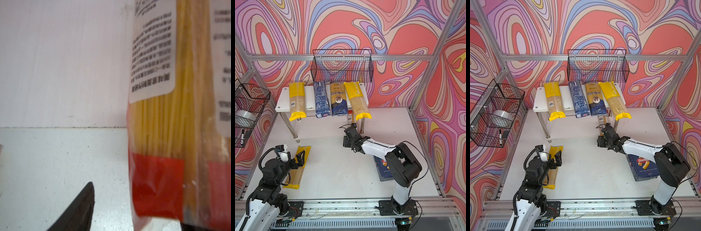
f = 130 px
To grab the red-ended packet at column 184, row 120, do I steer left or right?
right
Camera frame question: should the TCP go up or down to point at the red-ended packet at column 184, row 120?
up
